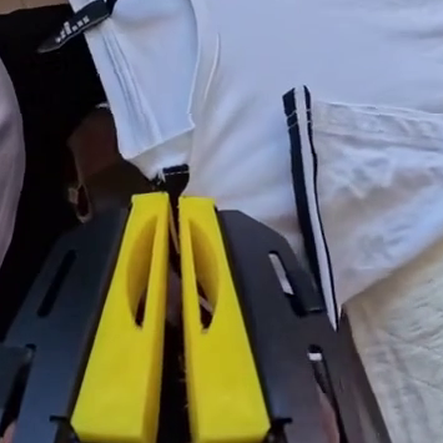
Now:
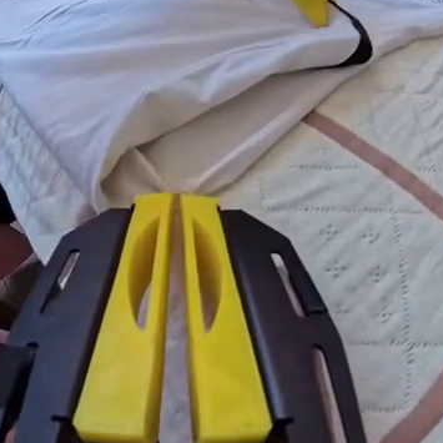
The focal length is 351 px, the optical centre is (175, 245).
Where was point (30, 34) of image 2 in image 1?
out of view
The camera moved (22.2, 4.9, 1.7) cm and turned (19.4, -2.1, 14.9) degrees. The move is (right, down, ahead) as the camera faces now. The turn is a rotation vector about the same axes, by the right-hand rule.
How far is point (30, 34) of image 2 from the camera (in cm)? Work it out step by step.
Match in image 1: out of view, so can't triangulate
Depth by eye ~ 29.2 cm
